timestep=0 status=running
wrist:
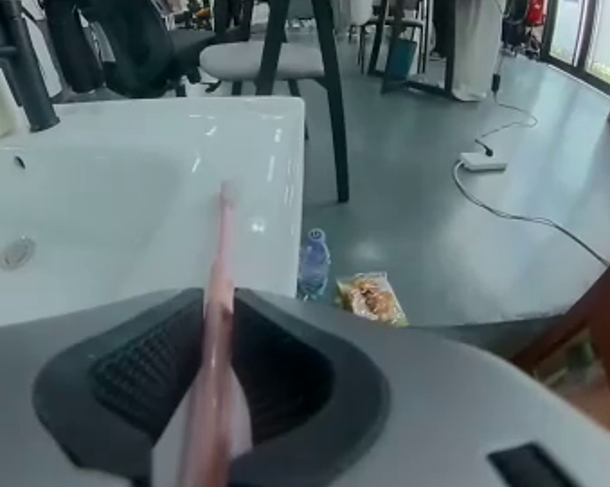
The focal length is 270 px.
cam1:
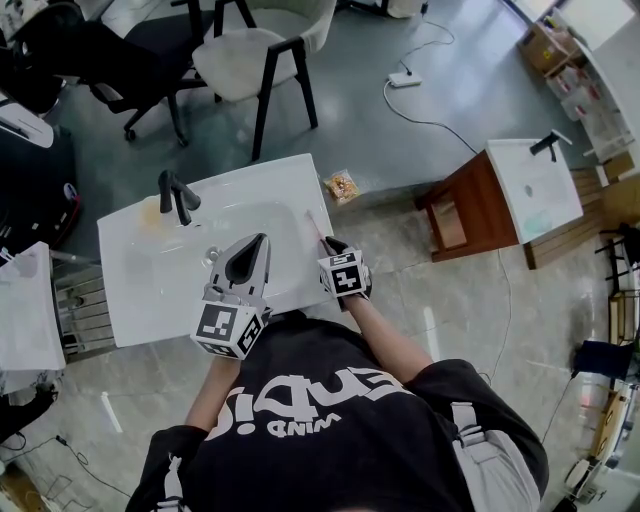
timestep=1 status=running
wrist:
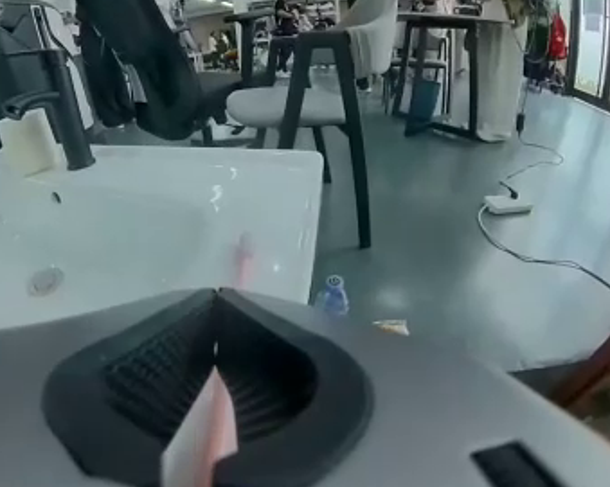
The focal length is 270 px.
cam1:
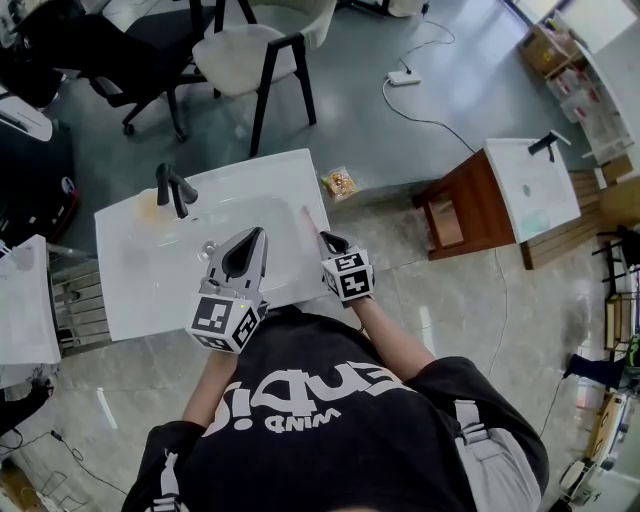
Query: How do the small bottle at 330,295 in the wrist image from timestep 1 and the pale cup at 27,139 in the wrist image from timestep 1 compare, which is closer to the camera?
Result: the pale cup
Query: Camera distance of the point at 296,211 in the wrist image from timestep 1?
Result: ~25.4 centimeters
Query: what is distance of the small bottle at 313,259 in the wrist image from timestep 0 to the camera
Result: ~57.0 centimeters
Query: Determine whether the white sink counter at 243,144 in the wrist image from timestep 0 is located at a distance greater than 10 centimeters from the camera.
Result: yes
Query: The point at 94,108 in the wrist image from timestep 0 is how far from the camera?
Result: ~26.2 centimeters
